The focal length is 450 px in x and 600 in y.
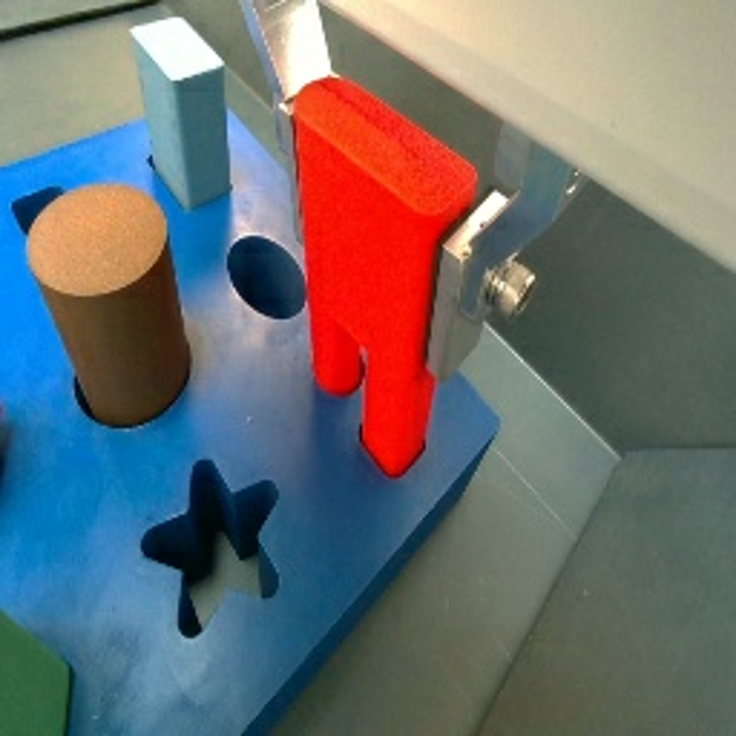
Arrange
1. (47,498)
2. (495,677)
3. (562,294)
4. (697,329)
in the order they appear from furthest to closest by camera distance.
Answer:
(562,294) > (697,329) > (495,677) > (47,498)

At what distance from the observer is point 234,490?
0.158 metres

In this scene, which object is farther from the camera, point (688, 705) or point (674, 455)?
point (674, 455)

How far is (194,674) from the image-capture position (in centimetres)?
13.0

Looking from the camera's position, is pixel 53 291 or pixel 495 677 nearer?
pixel 53 291

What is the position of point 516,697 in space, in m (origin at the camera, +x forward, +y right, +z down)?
(0.175, 0.062, 0.097)

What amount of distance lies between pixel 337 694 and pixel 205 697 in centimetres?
6.7

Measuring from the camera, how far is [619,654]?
167 mm

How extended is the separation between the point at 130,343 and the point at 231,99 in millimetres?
275

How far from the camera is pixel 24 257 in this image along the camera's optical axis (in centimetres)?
19.5

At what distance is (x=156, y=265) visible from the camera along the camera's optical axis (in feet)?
0.452

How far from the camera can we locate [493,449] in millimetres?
241

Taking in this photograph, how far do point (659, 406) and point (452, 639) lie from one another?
142mm

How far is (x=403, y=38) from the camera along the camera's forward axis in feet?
0.266

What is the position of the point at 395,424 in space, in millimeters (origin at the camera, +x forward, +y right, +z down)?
(153, 12, 14)

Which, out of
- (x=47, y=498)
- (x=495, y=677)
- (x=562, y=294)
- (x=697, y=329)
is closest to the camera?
(x=47, y=498)

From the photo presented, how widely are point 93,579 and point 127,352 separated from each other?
5.4cm

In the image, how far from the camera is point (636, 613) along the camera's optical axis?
17.5 centimetres

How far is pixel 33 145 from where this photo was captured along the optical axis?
1.006 ft

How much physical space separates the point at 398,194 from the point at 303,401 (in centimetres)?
9.1

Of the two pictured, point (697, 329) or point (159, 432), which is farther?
point (697, 329)

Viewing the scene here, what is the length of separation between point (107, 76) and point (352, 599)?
0.372 meters

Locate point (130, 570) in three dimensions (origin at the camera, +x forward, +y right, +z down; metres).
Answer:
(0.141, -0.072, 0.048)
